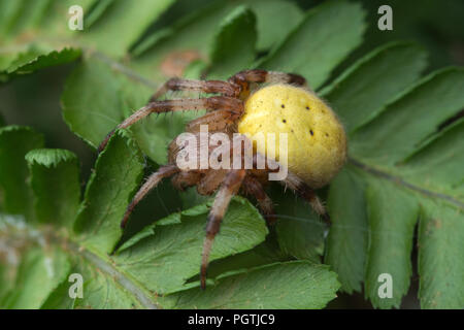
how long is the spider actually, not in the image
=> About 30 mm, I think.
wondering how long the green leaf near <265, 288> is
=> I'd put the green leaf near <265, 288> at 18 mm.
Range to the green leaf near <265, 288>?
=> Somewhere near 75 mm.
